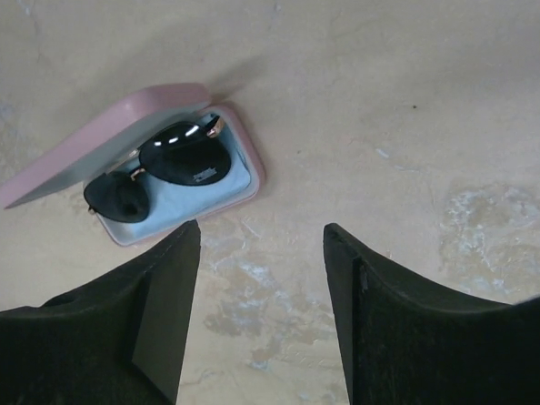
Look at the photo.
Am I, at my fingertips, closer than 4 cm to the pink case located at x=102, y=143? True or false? false
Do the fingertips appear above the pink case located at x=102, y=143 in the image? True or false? false
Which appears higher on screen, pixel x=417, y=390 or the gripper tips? the gripper tips
